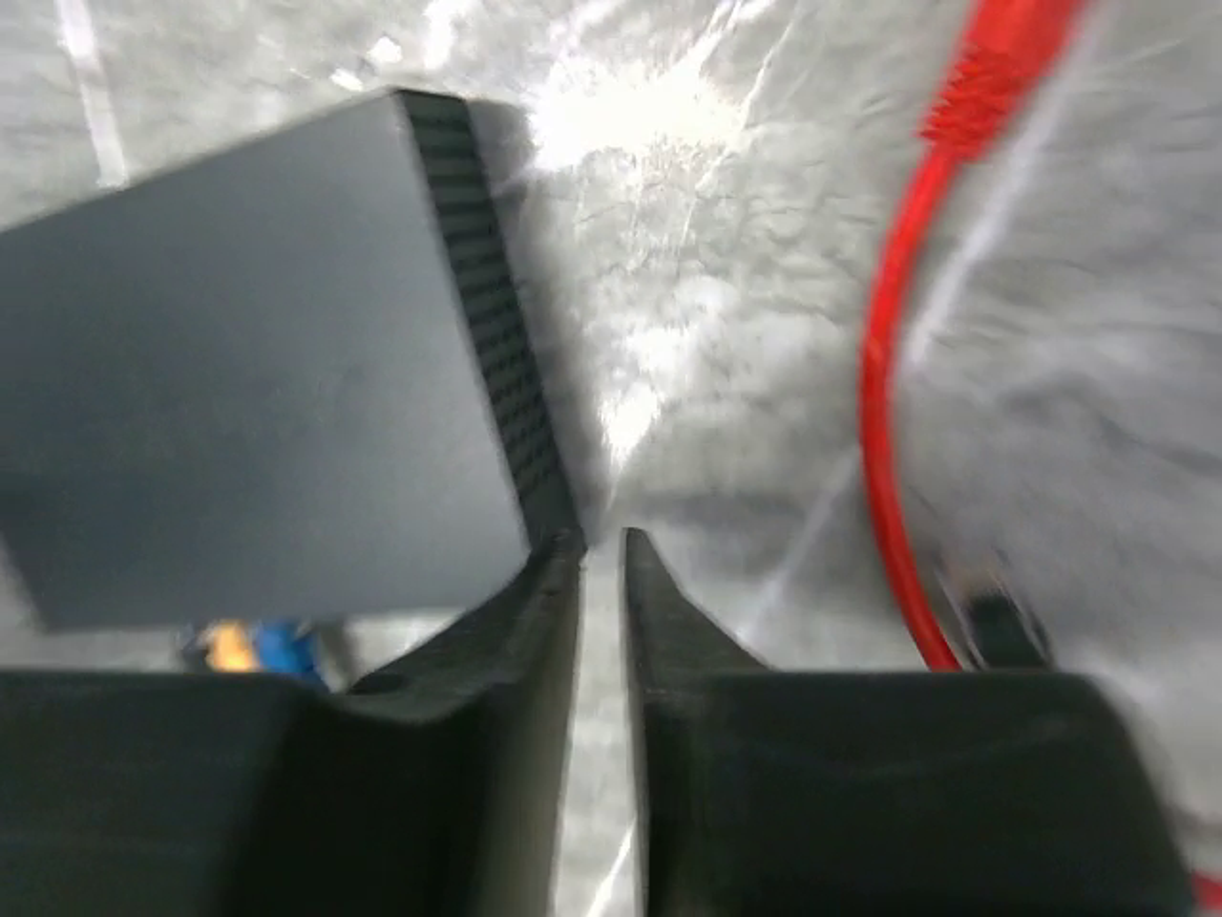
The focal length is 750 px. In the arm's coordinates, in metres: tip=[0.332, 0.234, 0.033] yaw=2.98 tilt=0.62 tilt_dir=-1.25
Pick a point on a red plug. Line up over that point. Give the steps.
Red plug: pixel (1016, 39)
Going straight down, the gripper lands at: (630, 511)
Error right in the picture ≈ 0.064 m
Error up in the picture ≈ 0.087 m
Picture right, in the arm's axes = (cos(yaw), sin(yaw)) = (cos(2.98), sin(2.98)) = (-0.987, 0.161)
Picture up, in the arm's axes = (-sin(yaw), cos(yaw)) = (-0.161, -0.987)
Move = error right × picture right + error up × picture up = 0.064 × (-0.987, 0.161) + 0.087 × (-0.161, -0.987) = (-0.077, -0.076) m
Goal = tip + move = (0.332, 0.234) + (-0.077, -0.076) = (0.255, 0.158) m
Length of the move = √((-0.077)² + (-0.076)²) = 0.108 m
Lined up before the move (within 0.02 m)? 0.108 ≥ 0.02, so no
